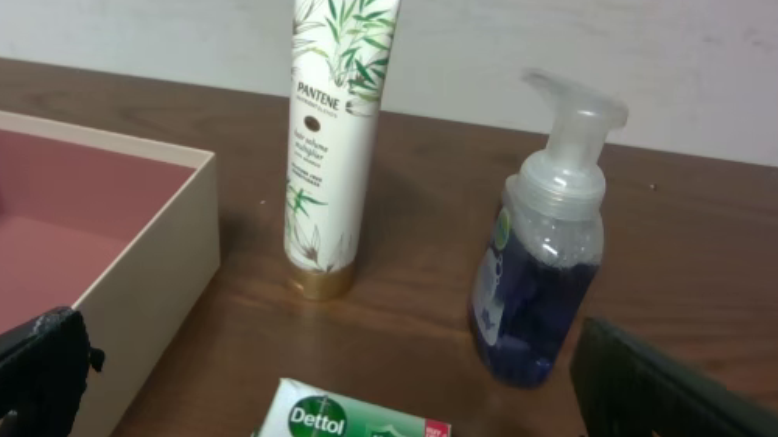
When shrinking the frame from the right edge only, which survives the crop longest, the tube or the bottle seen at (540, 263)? The tube.
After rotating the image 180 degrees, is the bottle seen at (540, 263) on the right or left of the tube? Left.
